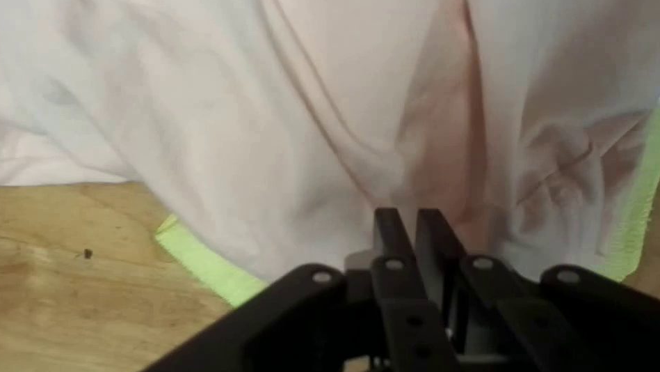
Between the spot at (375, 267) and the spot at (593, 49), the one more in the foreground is the spot at (375, 267).
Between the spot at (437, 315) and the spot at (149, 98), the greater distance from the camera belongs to the spot at (149, 98).
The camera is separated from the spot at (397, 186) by 19.6 cm.
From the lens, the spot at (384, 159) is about 19.2 cm away.
